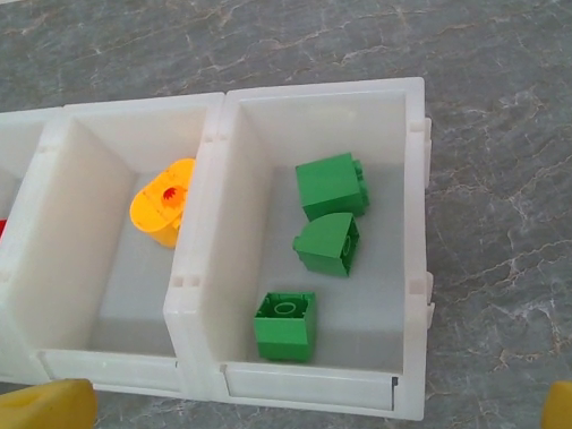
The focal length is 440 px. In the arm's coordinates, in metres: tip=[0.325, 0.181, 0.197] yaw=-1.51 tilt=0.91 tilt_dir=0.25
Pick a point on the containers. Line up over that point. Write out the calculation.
Containers: at (204, 212)
Spot straight below the gripper: (396, 426)
Error right in the image ≈ -0.089 m
Error up in the image ≈ 0.107 m
Image right, in the arm's axes = (cos(yaw), sin(yaw)) = (cos(-1.51), sin(-1.51)) = (0.061, -0.998)
Image up, in the arm's axes = (-sin(yaw), cos(yaw)) = (0.998, 0.061)
Move = error right · image right + error up · image up = -0.089 · (0.061, -0.998) + 0.107 · (0.998, 0.061) = (0.101, 0.095) m
New position = tip + move = (0.325, 0.181) + (0.101, 0.095) = (0.426, 0.276) m
Length of the move = √(0.101² + 0.095²) = 0.139 m
Lined up before moving (within 0.02 m)? 0.139 ≥ 0.02, so no
